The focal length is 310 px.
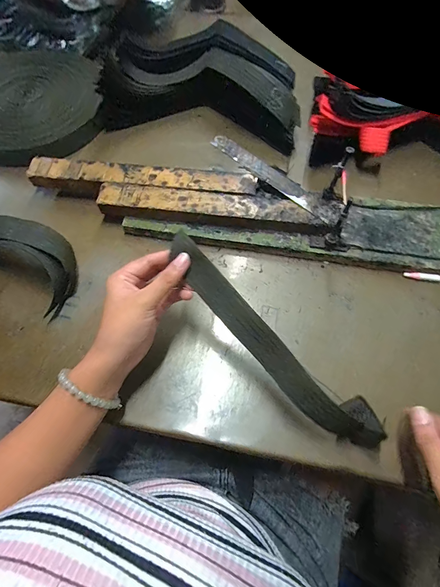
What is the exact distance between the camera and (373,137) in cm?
45.3

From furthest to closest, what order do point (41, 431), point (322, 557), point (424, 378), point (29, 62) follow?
1. point (29, 62)
2. point (322, 557)
3. point (424, 378)
4. point (41, 431)

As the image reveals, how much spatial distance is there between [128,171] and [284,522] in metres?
0.513

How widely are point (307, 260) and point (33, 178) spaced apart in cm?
40.3

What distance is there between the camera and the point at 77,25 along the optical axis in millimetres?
554

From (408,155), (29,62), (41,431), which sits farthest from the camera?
(29,62)

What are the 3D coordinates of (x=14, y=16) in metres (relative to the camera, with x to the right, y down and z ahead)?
(-0.393, -0.529, 0.586)

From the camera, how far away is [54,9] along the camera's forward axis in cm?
54.8

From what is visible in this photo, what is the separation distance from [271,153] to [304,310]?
0.288 m

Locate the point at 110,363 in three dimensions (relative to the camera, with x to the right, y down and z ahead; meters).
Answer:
(-0.100, 0.063, 0.278)

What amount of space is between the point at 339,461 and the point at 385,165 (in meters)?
0.446

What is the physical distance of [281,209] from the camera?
40.6cm

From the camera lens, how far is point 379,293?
40.0 cm

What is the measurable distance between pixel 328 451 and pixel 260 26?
3.156 ft

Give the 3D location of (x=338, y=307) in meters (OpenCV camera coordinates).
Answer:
(0.151, 0.018, 0.391)

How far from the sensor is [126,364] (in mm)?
291

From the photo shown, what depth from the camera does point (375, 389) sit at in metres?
0.346

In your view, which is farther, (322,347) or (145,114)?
(145,114)

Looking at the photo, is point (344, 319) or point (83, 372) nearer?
point (83, 372)

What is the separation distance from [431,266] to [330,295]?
137 millimetres

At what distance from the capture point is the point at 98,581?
158 millimetres

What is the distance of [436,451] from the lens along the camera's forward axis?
0.251 metres

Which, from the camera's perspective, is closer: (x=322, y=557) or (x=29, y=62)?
(x=322, y=557)
